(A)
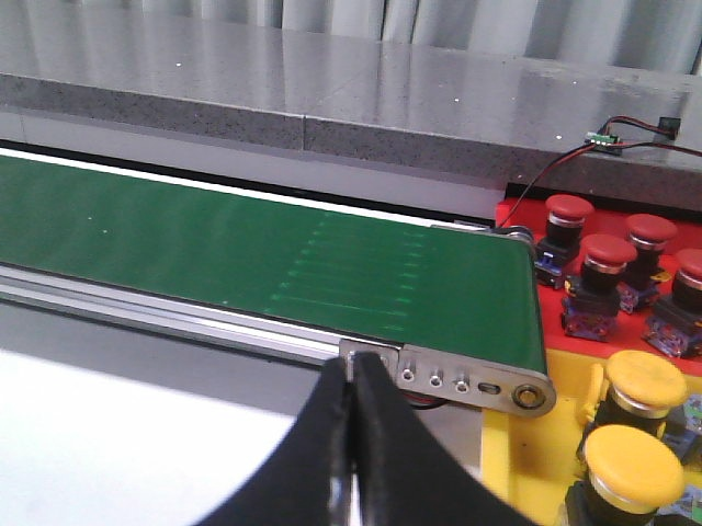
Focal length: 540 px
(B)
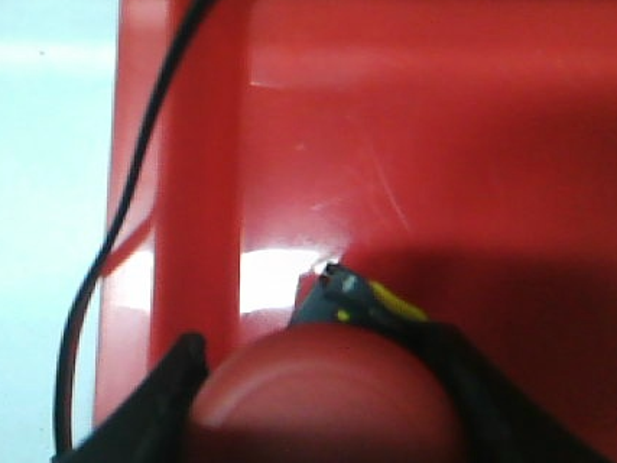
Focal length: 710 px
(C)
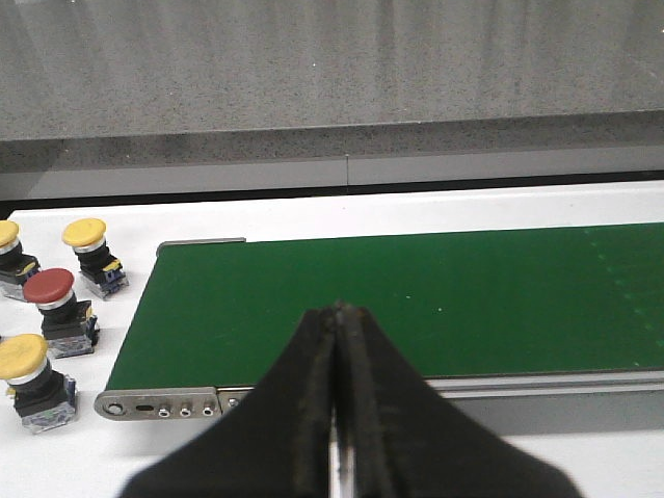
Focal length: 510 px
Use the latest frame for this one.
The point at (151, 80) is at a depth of 26.8 inches.
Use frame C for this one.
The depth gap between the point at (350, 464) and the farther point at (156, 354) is 10.8 inches.
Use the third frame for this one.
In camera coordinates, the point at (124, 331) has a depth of 18.6 inches.
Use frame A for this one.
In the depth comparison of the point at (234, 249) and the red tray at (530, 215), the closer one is the point at (234, 249).
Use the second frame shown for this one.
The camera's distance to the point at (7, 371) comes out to 7.6 inches.
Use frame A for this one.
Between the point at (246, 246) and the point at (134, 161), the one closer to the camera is the point at (246, 246).
